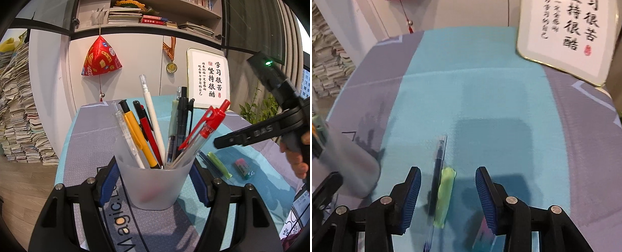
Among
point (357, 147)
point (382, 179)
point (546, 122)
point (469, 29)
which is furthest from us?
point (469, 29)

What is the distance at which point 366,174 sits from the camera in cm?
15.0

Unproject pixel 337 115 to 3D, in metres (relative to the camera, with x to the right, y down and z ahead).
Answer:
(-0.260, -0.025, 0.234)

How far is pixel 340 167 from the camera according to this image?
0.11 metres

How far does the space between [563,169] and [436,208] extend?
15.5 cm

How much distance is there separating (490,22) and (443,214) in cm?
61.0

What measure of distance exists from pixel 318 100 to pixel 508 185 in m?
1.89

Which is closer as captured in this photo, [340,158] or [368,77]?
[340,158]

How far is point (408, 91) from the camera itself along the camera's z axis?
0.24 metres

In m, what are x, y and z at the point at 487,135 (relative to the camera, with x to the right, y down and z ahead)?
(0.026, 0.012, 0.190)

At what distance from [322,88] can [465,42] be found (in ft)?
4.92

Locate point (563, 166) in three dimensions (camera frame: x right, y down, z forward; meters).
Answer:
(0.120, 0.048, 0.161)

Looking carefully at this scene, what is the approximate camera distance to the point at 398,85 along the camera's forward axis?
0.25 metres

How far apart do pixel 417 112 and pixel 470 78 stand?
0.10 meters

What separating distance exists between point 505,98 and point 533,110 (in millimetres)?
43

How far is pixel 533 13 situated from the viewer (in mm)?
200

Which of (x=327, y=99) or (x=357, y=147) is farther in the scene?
(x=327, y=99)

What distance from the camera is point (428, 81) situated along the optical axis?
247mm

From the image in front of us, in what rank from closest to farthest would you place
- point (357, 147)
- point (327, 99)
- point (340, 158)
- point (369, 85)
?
point (340, 158) < point (357, 147) < point (369, 85) < point (327, 99)

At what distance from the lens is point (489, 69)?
24.8 centimetres

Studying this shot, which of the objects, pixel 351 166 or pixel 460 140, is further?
pixel 460 140

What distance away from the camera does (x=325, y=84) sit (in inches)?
35.44

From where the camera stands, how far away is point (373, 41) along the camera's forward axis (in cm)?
51.4
